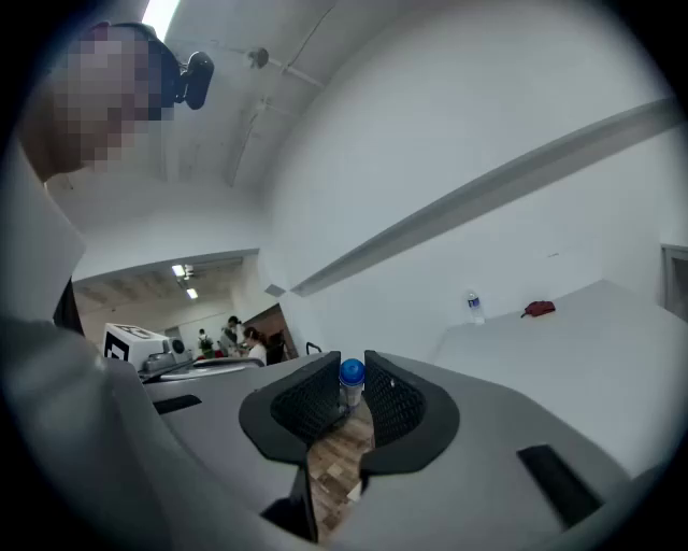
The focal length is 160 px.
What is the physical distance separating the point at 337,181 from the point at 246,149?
4.106 feet

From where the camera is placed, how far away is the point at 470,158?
0.507 m

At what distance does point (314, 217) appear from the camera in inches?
48.17

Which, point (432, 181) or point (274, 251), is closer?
point (432, 181)

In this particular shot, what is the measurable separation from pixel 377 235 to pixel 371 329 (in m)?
0.718

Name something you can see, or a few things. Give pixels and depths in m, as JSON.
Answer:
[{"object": "blue cap", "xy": [352, 372], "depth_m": 0.101}]

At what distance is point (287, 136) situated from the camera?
134.6 cm

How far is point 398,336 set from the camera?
3.466ft

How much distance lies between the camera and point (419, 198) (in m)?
0.703

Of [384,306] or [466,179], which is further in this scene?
[384,306]

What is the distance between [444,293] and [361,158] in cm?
92.4

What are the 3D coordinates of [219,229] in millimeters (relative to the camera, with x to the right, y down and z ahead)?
(-1404, -483, 1524)

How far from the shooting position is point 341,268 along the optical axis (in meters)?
1.303

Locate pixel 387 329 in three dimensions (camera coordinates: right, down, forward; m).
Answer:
(0.302, 0.407, 1.104)

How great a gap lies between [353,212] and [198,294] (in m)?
5.550

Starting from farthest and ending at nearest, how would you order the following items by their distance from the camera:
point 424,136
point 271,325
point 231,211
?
point 271,325
point 231,211
point 424,136

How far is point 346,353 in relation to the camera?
143.3 cm

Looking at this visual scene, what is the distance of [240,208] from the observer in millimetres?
1720
